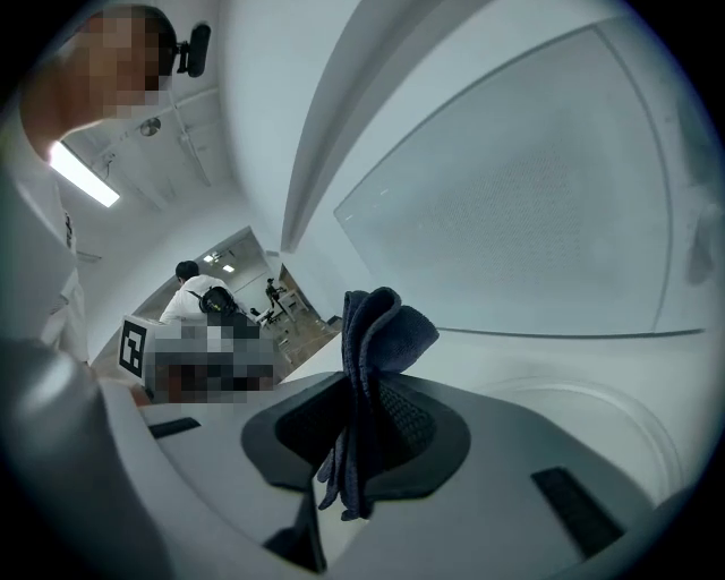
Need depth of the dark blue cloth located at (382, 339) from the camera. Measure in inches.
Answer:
4.1
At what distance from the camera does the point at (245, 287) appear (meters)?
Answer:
5.193
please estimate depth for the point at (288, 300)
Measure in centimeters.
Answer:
552.2
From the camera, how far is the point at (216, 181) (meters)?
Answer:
2.068
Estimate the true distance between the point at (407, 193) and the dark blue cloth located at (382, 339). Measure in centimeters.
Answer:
14.6
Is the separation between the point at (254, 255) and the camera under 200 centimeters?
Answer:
no
